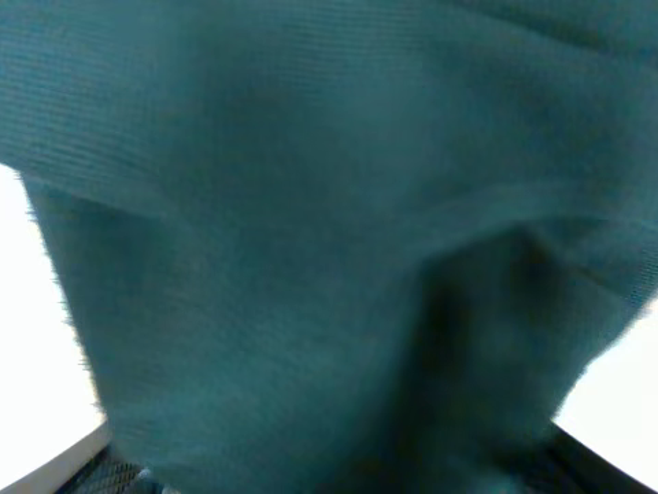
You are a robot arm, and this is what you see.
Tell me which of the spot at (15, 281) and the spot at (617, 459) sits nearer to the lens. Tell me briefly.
The spot at (15, 281) is closest.

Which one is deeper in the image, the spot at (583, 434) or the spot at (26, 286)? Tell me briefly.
The spot at (583, 434) is the farther one.

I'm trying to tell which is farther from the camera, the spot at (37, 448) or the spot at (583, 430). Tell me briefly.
It would be the spot at (583, 430).

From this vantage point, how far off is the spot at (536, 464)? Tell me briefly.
About 6.9 centimetres.

